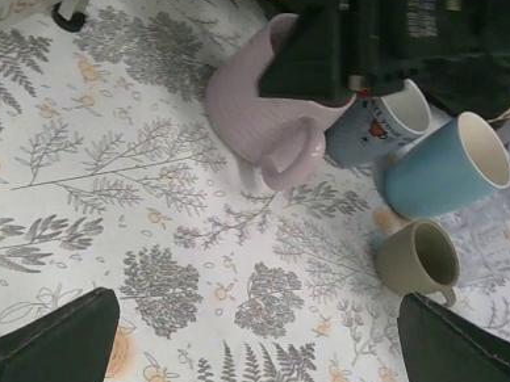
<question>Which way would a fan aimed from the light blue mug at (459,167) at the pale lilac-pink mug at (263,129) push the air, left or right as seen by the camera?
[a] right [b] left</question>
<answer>b</answer>
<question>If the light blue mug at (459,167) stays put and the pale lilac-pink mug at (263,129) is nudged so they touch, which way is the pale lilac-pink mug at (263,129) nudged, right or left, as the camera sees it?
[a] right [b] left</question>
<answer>a</answer>
